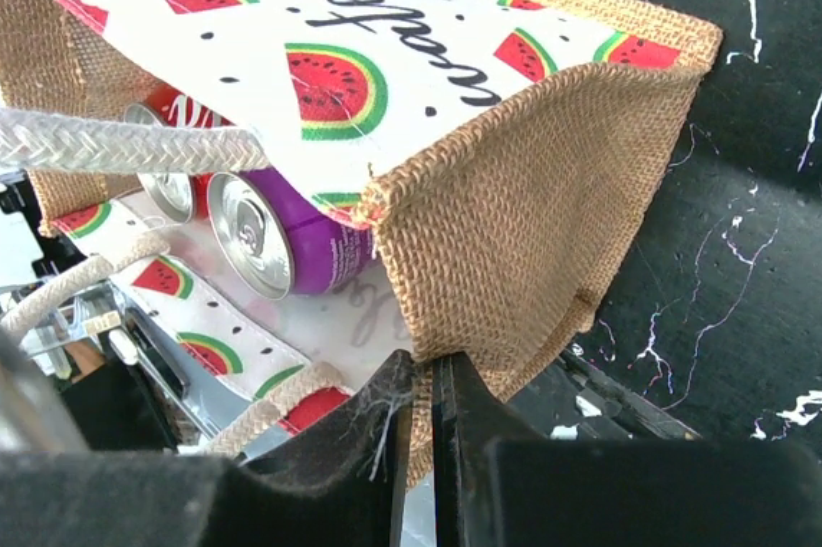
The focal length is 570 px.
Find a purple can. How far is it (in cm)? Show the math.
Position in the image: (285, 247)
Edge pixels: (209, 192), (342, 282)
Size in pixels = √((342 − 209)² + (282 − 192)²) = 161 px
Real size ≈ 6.3 cm
Depth = focal length × real size ÷ size in pixels = 570 × 6.3 ÷ 161 = 22.3 cm
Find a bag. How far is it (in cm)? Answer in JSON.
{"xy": [505, 226], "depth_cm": 14.4}
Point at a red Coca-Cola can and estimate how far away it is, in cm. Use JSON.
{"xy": [178, 193], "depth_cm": 24.2}
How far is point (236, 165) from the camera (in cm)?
12.0
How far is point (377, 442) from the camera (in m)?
0.089
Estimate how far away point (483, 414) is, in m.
0.096
